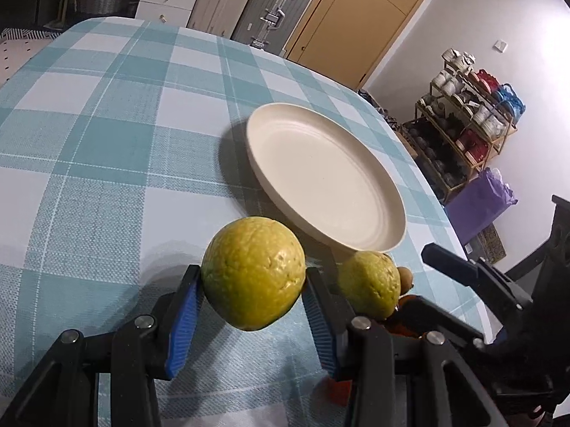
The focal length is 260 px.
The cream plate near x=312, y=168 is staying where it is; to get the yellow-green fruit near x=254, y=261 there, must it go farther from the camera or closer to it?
farther
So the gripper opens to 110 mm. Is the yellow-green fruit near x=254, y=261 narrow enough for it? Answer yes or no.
Yes.
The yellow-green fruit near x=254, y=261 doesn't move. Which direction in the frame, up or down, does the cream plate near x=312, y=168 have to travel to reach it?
down
